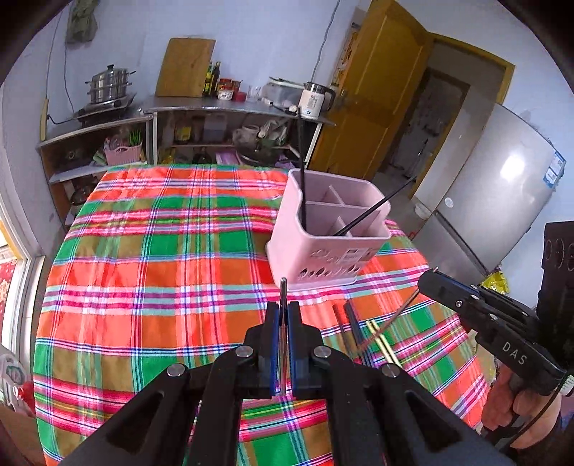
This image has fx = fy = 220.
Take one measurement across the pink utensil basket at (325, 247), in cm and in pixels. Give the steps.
Actual size: about 17.8 cm
Edges: (313, 289), (347, 177)
Size in pixels = sqrt((347 - 313)^2 + (289 - 177)^2) = 117 px
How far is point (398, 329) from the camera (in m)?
0.32
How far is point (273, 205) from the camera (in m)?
0.43
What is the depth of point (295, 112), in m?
1.20
